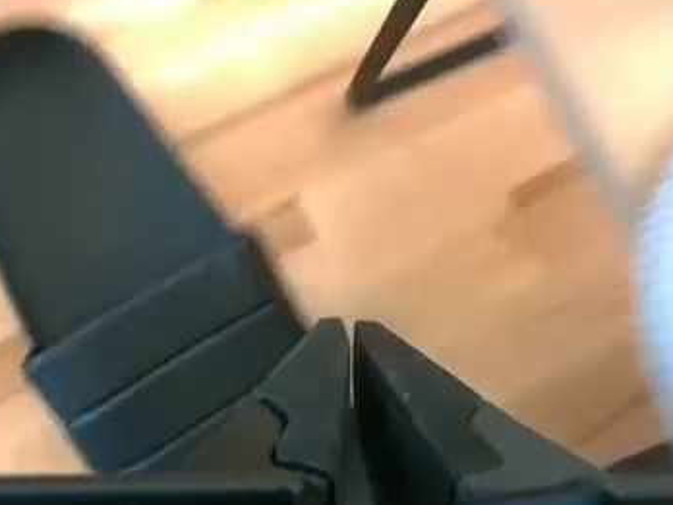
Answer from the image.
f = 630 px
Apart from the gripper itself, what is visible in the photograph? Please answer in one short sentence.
A dark slide sandal, a wood-patterned surface, a thin black angled bar and a pale object at the right edge are visible.
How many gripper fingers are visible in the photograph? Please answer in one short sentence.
Two gripper fingers are visible.
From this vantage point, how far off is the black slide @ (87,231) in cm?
27.7 centimetres
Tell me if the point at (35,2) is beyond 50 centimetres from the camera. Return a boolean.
false
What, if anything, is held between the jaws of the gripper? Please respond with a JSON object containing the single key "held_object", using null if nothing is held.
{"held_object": null}
